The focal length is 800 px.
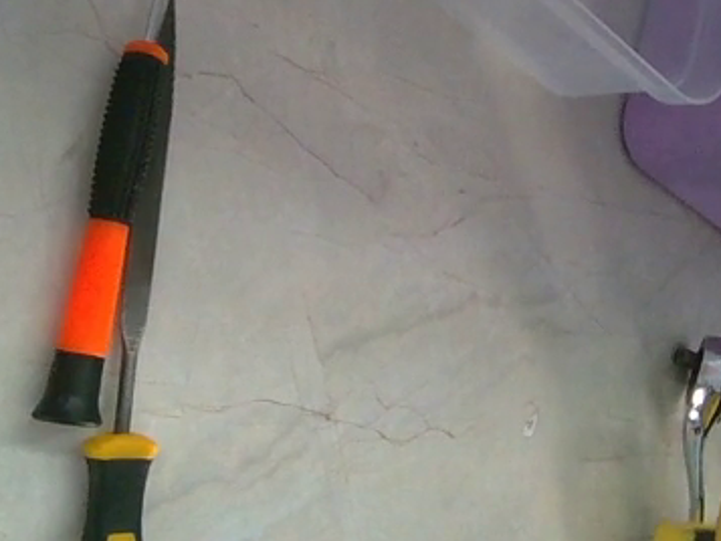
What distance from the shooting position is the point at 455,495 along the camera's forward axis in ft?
0.888

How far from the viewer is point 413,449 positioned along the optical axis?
0.259 meters

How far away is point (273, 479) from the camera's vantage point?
0.229 metres

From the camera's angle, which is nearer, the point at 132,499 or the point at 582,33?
the point at 132,499

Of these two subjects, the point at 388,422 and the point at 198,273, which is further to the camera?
the point at 388,422

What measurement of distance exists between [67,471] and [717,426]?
0.942 ft

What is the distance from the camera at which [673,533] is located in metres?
0.292

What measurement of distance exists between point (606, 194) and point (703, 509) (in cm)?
14.1

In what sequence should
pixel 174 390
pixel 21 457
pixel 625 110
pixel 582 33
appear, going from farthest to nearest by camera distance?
pixel 625 110 → pixel 582 33 → pixel 174 390 → pixel 21 457

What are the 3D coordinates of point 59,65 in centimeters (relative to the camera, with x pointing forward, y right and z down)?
(19.0, -7.5, -5.1)

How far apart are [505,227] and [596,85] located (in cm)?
5.8

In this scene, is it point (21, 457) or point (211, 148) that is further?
point (211, 148)

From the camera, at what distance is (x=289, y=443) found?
0.762 feet

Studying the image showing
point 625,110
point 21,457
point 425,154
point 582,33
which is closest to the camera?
point 21,457

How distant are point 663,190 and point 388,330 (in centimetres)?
15.7

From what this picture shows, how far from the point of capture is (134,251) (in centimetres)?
19.9

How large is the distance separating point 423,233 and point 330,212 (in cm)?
3.7

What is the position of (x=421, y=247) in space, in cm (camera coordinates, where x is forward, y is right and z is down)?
(26.0, 2.0, -0.8)

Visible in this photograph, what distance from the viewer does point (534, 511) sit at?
29.3 cm

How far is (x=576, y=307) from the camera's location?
306 mm

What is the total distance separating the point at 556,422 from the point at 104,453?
17.3 centimetres

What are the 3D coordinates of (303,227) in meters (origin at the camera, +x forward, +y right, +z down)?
(0.234, -0.017, -0.013)

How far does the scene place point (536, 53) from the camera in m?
0.264
